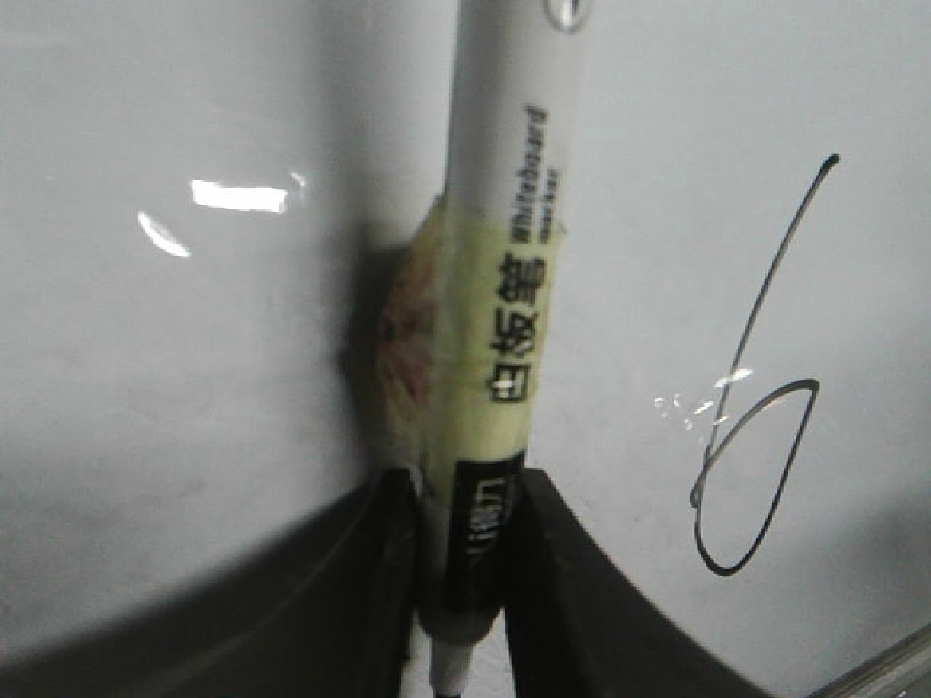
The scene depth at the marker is 0.081m.
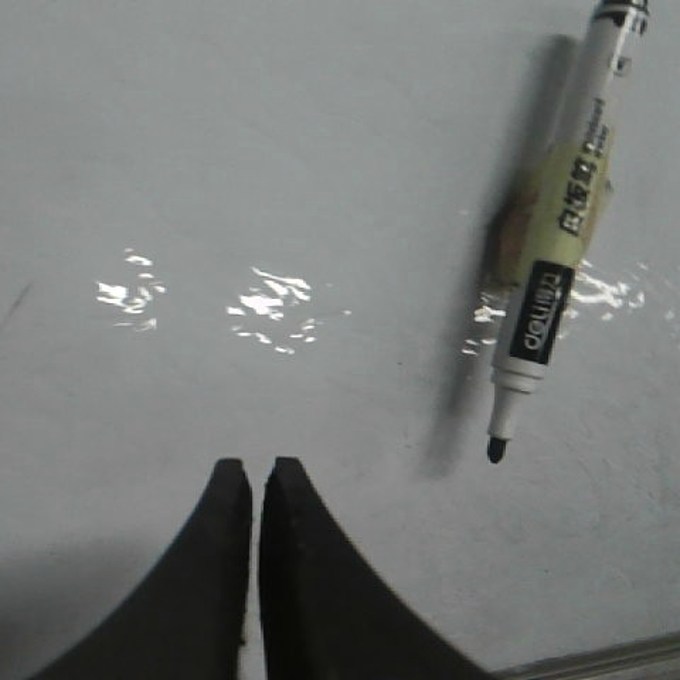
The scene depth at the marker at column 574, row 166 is 0.200m.
